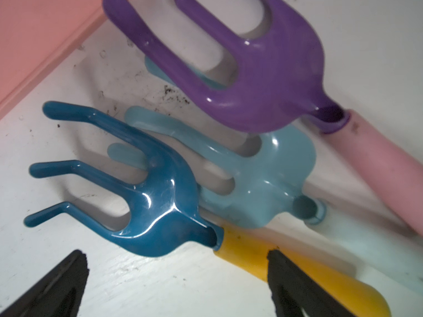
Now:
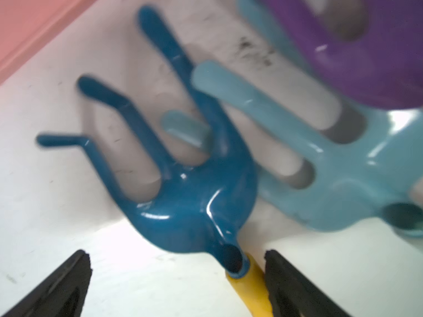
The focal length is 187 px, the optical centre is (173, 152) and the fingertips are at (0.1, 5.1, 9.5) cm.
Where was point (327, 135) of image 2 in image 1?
[237, 152]
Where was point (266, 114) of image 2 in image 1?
[190, 139]
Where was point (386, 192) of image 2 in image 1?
[288, 190]
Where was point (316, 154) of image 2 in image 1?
[232, 166]
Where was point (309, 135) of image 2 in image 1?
[224, 152]
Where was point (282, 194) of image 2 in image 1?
[214, 201]
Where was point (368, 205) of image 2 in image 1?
[277, 202]
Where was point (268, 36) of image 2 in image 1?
[176, 86]
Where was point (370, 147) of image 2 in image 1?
[267, 157]
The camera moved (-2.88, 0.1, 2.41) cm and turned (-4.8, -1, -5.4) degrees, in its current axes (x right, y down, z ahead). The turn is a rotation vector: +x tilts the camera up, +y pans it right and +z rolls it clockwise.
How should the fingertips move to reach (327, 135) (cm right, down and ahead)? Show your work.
Match in image 1: (237, 152)
Lens distortion: small
Corrected for the turn = (237, 152) rotated by (4.8, 1, 5.4) degrees = (241, 143)
Disparity in x = 241 - 327 = -86 px
Pixels from centre = 241 - 173 = 68 px
Depth = (focal length * move right - pixels from centre * move ahead) / disparity = (187 * (-2.88) - 68 * 2.41) / (-86) = (-538.56 - 163.88) / (-86) = -702.44 / (-86) = 8.2 cm
Right of the camera = (x - centre x) * depth / focal length = (327 - 173) * 8.2 / 187 = 6.8 cm
Down from the camera = (y - centre y) * depth / focal length = (135 - 152) * 8.2 / 187 = -0.7 cm
Offset = (right, down, depth) - fingertips = (6.8, -0.7, 8.2) - (0.1, 5.1, 9.5) = (6.7, -5.8, -1.3) cm
Would the fingertips close on that exact spot? no
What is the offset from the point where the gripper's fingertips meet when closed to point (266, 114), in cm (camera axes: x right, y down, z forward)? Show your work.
Match in image 1: (190, 139)
Lens distortion: small
Corrected for the turn = (190, 139) rotated by (4.8, 1, 5.4) degrees = (195, 125)
Disparity in x = 195 - 266 = -71 px
Pixels from centre = 195 - 173 = 22 px
Depth = (focal length * move right - pixels from centre * move ahead) / disparity = (187 * (-2.88) - 22 * 2.41) / (-71) = (-538.56 - 53.02) / (-71) = -591.58 / (-71) = 8.3 cm
Right of the camera = (x - centre x) * depth / focal length = (266 - 173) * 8.3 / 187 = 4.1 cm
Down from the camera = (y - centre y) * depth / focal length = (114 - 152) * 8.3 / 187 = -1.7 cm
Offset = (right, down, depth) - fingertips = (4.1, -1.7, 8.3) - (0.1, 5.1, 9.5) = (4.0, -6.8, -1.2) cm
Would the fingertips close on that exact spot? no
